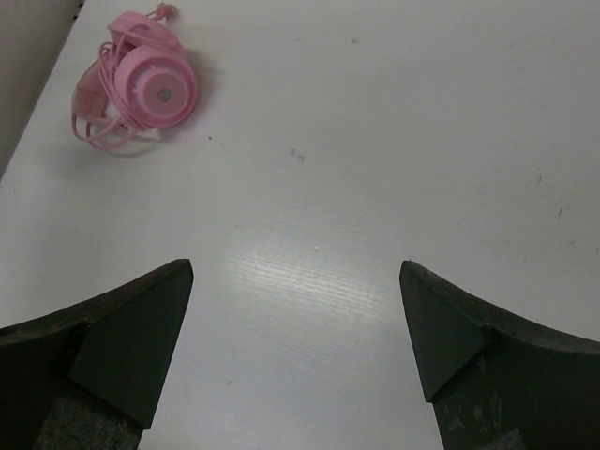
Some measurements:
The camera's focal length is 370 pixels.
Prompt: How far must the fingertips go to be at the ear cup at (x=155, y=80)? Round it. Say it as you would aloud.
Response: sixteen inches

